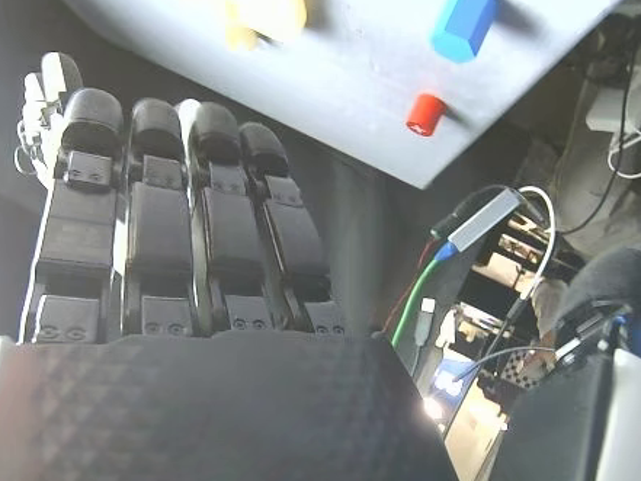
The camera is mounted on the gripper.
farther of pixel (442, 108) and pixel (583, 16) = pixel (442, 108)
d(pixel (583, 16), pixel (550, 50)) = 42 millimeters
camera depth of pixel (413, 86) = 479 millimeters
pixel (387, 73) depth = 480 millimeters
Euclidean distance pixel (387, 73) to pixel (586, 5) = 220 millimeters
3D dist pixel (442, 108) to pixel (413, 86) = 38 millimeters
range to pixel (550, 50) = 332 millimeters
